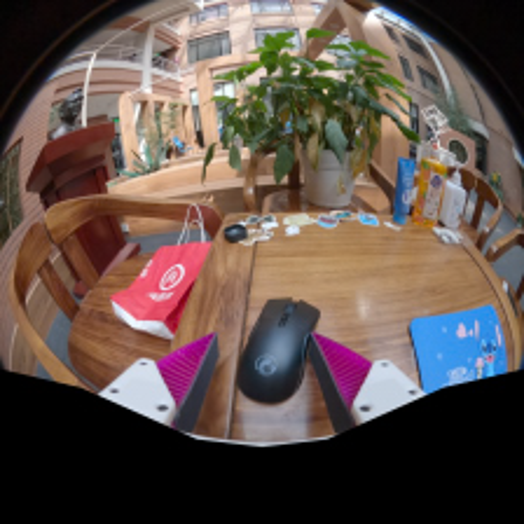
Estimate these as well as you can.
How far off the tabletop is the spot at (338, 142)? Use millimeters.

149 mm

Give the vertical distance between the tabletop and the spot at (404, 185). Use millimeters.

96 mm

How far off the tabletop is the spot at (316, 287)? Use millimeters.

0 mm

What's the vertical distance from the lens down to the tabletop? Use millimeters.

199 mm

